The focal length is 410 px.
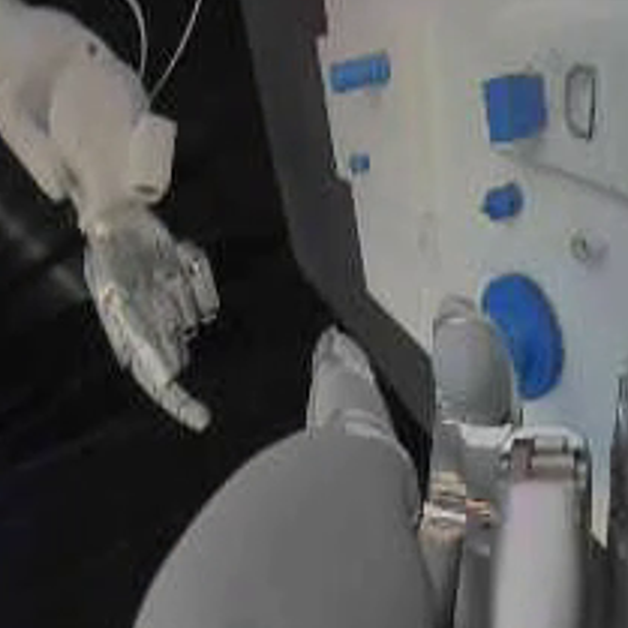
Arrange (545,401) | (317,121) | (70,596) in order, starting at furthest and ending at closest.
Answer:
1. (70,596)
2. (317,121)
3. (545,401)

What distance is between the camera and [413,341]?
342 millimetres

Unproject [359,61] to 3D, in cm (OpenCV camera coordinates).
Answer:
(2.5, -13.2, 24.8)

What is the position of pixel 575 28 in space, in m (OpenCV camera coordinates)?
(0.096, -0.095, 0.124)

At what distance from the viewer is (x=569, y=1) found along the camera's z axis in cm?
12.3

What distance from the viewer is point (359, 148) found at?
1.123 ft

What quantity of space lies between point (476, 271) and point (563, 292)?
0.225ft

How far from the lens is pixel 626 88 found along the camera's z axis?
0.110 metres

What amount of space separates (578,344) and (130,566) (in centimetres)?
87.1

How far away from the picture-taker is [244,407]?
0.936 metres

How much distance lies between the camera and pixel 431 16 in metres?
0.207

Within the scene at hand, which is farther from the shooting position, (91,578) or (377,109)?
(91,578)

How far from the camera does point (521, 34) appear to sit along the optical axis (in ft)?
0.496

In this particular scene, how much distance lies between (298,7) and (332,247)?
0.730ft

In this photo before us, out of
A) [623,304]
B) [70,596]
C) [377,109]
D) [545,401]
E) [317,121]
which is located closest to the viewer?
[623,304]

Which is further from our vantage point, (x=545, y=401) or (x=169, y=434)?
(x=169, y=434)

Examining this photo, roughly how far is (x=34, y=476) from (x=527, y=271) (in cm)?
128.1

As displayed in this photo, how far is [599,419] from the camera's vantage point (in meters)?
0.163

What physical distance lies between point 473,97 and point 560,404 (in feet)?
0.461

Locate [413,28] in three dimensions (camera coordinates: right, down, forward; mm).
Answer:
(55, -143, 226)

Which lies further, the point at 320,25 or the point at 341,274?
the point at 341,274

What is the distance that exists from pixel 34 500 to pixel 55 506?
0.101 meters

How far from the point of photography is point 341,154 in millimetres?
380
